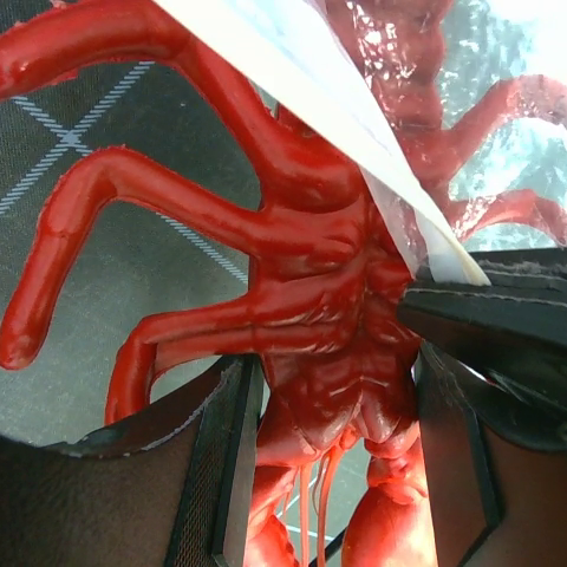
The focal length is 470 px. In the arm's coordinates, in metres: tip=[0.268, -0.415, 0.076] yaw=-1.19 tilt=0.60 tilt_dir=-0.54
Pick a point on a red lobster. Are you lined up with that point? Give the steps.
Red lobster: pixel (330, 277)
Going straight down, the gripper lands at: (340, 342)
Error right in the picture: about -0.014 m
Error up in the picture: about 0.038 m
Picture right, in the arm's axes = (cos(yaw), sin(yaw)) = (cos(-1.19), sin(-1.19)) = (0.372, -0.928)
Picture up, in the arm's axes = (-sin(yaw), cos(yaw)) = (0.928, 0.372)
Move = error right * picture right + error up * picture up = -0.014 * (0.372, -0.928) + 0.038 * (0.928, 0.372) = (0.030, 0.027) m
Target = tip + move = (0.268, -0.415) + (0.030, 0.027) = (0.298, -0.388) m
Length of the move = sqrt(0.030^2 + 0.027^2) = 0.040 m
Lined up (within 0.02 m)? 0.040 >= 0.02, so no
